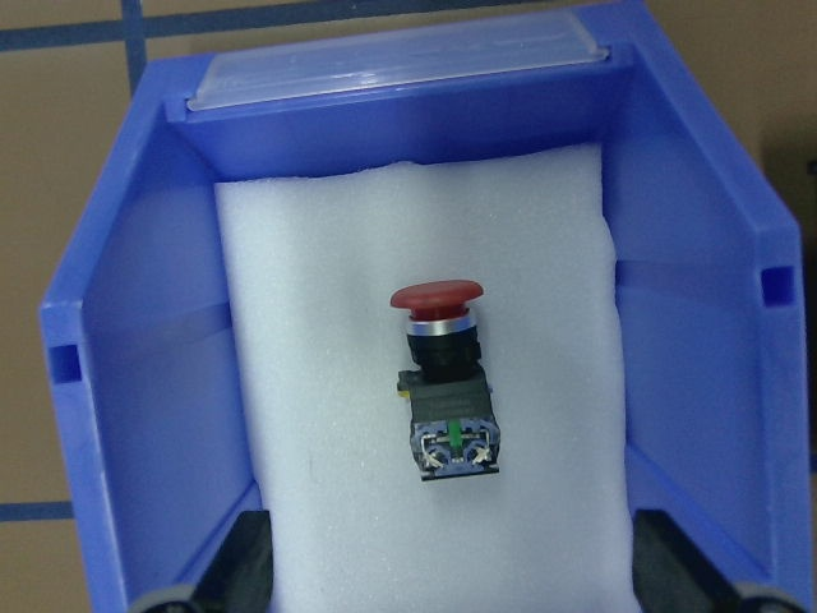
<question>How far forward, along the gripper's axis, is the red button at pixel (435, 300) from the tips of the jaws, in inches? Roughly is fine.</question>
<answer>3 inches forward.</answer>
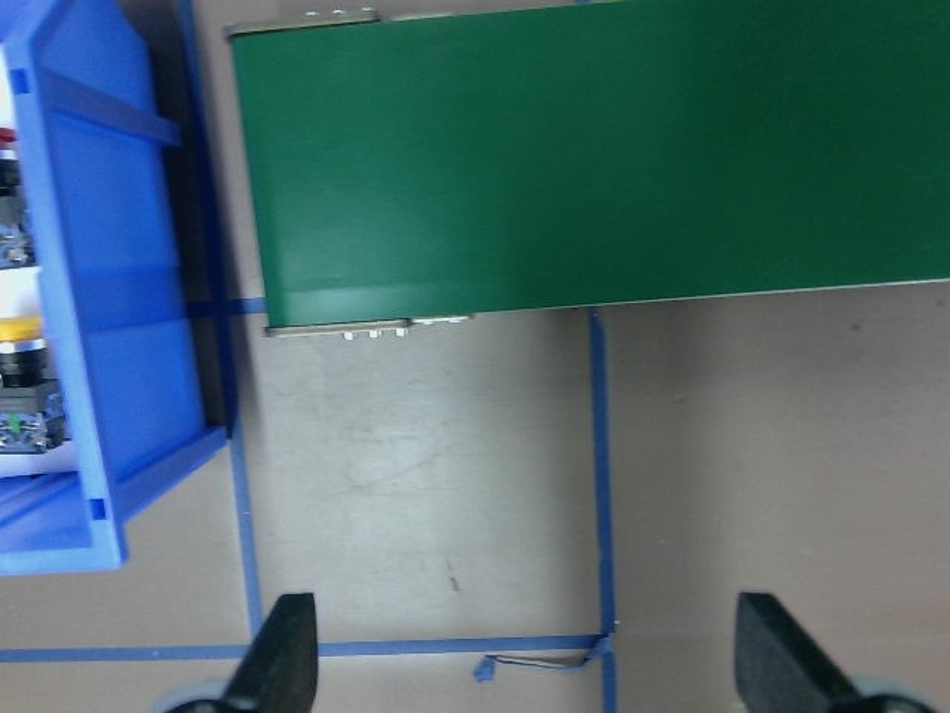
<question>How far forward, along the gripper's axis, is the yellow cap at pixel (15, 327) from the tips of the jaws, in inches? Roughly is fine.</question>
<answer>9 inches forward.</answer>
